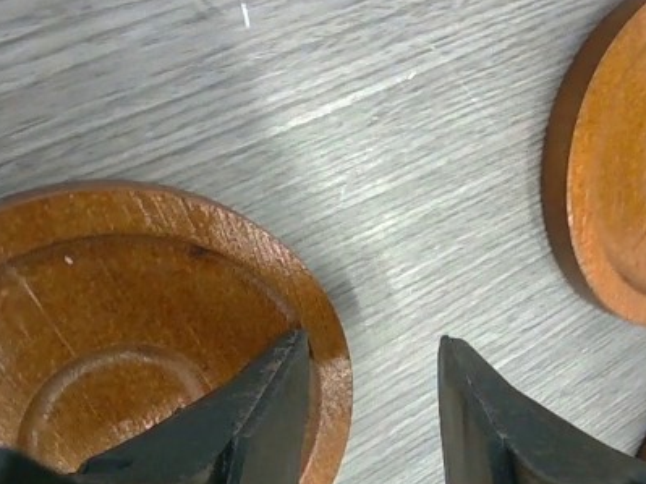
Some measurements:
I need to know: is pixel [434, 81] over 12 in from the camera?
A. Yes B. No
B

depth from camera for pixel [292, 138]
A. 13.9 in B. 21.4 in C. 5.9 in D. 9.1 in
C

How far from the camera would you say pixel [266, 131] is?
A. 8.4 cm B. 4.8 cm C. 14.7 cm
C

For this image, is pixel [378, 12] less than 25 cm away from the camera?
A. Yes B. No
A

